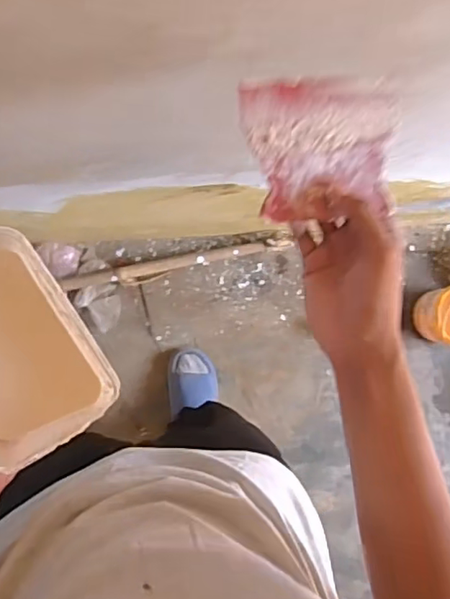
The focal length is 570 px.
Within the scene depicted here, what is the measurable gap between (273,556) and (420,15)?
40.6 centimetres

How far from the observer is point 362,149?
0.418m

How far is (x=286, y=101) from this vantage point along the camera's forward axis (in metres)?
0.404

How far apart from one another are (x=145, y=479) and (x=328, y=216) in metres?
0.263

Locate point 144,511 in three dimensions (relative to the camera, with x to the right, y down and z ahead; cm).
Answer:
(-6.1, 15.9, 44.6)

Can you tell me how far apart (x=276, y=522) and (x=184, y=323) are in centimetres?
97.9

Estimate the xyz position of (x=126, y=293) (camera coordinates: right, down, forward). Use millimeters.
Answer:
(-242, -16, 1407)

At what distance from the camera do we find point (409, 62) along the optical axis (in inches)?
16.51

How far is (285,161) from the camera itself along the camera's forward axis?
1.339 ft

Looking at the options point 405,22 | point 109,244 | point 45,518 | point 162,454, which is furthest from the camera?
point 109,244

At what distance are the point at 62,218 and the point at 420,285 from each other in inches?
37.04

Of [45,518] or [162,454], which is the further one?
[162,454]

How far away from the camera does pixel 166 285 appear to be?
56.36 inches

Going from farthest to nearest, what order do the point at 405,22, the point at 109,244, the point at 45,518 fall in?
1. the point at 109,244
2. the point at 45,518
3. the point at 405,22

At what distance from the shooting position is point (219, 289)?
1452mm

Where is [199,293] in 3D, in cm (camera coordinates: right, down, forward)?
(-6.4, -1.7, 144.8)

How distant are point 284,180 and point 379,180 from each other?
80 mm

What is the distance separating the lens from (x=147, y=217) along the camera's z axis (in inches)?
55.42

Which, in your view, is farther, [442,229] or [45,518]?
[442,229]

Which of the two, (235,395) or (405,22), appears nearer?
(405,22)

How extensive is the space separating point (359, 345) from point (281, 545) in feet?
0.543

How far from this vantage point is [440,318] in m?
1.362

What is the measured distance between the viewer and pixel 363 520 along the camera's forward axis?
43.5 centimetres
